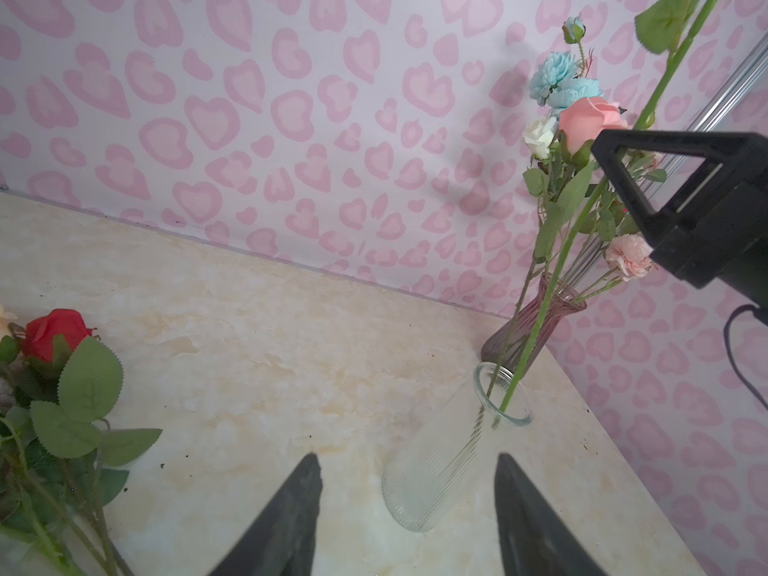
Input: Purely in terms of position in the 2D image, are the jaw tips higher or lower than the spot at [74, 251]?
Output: lower
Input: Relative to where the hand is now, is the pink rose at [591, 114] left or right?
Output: right
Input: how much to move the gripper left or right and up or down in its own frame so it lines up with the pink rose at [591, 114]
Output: 0.180 meters right; 0.088 meters up
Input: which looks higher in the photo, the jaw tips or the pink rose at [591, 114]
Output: the pink rose at [591, 114]
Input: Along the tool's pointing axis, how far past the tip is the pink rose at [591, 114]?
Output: 0.276 meters
